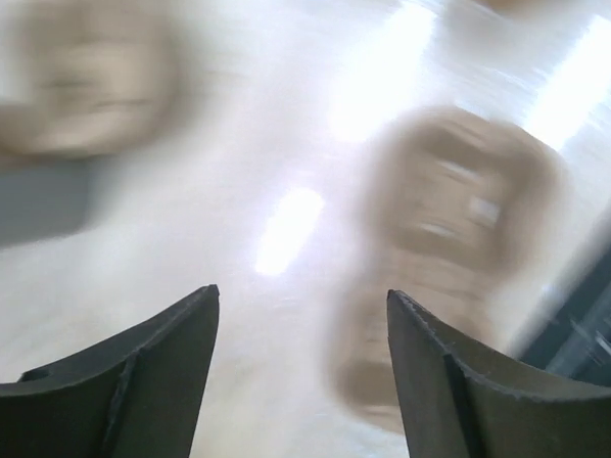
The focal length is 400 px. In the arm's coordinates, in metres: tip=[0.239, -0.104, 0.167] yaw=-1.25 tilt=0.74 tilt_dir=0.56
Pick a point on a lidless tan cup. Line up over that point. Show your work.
Lidless tan cup: pixel (467, 184)
Spot straight below the gripper: (354, 235)
Offset right in the image ≈ 0.080 m
Offset up in the image ≈ 0.039 m
Image right, in the arm's axes = (cos(yaw), sin(yaw)) = (cos(-1.25), sin(-1.25)) = (0.315, -0.949)
Image up, in the arm's axes = (-sin(yaw), cos(yaw)) = (0.949, 0.315)
Move = offset right · image right + offset up · image up = 0.080 · (0.315, -0.949) + 0.039 · (0.949, 0.315) = (0.062, -0.064) m
New position = tip + move = (0.239, -0.104) + (0.062, -0.064) = (0.301, -0.168) m
Length of the move = √(0.062² + (-0.064)²) = 0.089 m
Lined up to begin with (within 0.02 m)? 0.089 ≥ 0.02, so no
